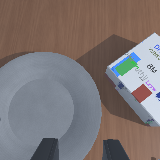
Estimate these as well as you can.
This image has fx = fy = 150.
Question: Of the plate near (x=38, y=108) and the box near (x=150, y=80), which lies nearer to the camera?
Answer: box

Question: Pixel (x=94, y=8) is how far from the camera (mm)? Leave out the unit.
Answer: 231

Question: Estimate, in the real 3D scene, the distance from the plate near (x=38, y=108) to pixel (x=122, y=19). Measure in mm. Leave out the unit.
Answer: 174

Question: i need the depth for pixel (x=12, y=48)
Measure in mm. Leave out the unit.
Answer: 216

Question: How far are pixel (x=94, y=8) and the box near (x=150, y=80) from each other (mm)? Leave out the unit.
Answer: 142

